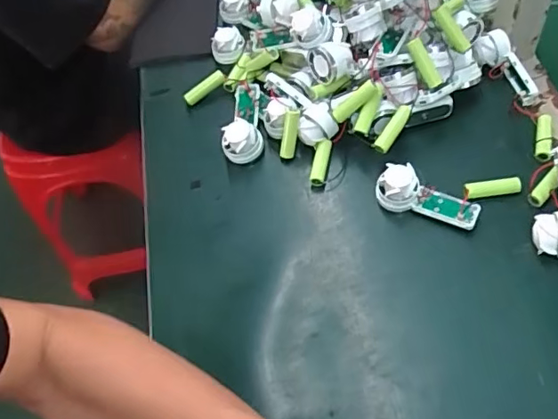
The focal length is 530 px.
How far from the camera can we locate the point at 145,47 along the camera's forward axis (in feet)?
2.373

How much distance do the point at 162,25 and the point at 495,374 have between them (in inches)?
23.65

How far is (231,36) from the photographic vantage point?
63.3 cm

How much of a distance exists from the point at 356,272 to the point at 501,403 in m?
0.151

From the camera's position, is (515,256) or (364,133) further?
(364,133)

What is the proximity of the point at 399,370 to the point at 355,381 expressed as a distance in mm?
35

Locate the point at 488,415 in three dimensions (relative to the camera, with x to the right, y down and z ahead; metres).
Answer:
(0.151, 0.147, 0.388)

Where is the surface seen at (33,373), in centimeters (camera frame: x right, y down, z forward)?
(-16.5, 10.9, 38.8)

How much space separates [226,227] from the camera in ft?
1.735

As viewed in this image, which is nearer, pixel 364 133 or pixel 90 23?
pixel 364 133

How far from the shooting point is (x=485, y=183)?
19.15 inches

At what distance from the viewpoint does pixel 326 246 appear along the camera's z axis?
0.489 m

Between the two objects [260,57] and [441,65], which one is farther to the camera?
[260,57]

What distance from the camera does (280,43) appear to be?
1.894 feet

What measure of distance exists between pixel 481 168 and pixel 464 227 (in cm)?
9.1

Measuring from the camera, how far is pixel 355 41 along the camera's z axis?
0.551 m

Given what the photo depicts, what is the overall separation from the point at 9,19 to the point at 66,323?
17.03 inches

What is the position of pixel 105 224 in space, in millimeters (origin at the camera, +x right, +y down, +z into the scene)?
(-505, 39, 1622)

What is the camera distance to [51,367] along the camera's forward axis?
0.383 metres

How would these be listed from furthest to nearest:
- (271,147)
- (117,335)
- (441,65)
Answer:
1. (271,147)
2. (441,65)
3. (117,335)

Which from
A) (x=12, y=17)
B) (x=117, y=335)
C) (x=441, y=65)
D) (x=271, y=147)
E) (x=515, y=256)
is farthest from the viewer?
(x=12, y=17)

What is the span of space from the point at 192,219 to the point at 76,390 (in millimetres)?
204

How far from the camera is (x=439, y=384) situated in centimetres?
40.7
